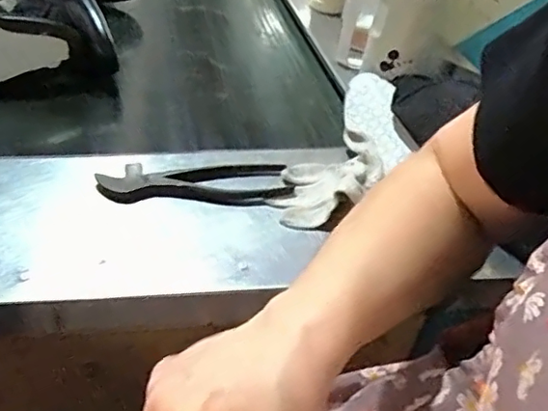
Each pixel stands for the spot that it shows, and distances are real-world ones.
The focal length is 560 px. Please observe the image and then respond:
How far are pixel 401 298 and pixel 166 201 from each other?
0.284 metres

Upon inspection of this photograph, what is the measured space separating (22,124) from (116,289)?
43.7 cm

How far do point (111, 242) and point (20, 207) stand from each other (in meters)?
0.101

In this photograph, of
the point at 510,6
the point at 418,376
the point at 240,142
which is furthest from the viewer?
the point at 240,142

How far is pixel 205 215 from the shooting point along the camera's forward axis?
542 mm

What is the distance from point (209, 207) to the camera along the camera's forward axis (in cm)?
55.0

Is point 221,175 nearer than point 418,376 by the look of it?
No

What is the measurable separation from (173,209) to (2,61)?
0.356 metres

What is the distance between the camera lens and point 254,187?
58.0cm

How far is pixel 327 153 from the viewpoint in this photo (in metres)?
0.642

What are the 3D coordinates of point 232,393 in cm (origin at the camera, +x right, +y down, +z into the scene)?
(-1.8, 8.2, 24.9)

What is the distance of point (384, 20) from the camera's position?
0.684 m

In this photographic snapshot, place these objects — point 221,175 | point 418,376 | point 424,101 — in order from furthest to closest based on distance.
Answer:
1. point 424,101
2. point 221,175
3. point 418,376

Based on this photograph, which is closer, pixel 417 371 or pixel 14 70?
pixel 417 371

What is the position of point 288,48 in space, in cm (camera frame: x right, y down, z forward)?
(3.7, -41.4, 148.2)

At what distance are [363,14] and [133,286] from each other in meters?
0.490

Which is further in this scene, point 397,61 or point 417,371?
point 397,61

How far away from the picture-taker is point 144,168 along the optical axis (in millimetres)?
567

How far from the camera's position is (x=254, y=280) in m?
0.491

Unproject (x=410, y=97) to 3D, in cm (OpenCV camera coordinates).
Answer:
(15.2, -12.2, 65.2)

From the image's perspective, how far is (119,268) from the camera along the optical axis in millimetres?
483

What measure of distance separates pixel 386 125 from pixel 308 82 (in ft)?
3.034

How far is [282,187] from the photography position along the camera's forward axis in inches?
22.95
